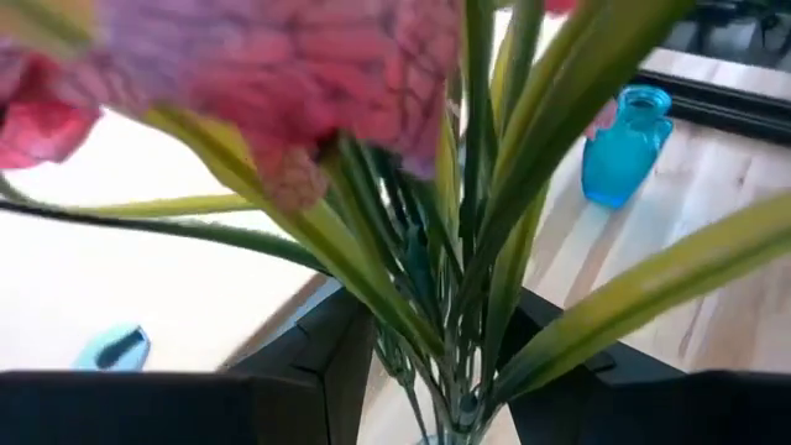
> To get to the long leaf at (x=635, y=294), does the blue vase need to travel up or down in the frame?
down
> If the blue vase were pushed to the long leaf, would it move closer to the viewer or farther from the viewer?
closer
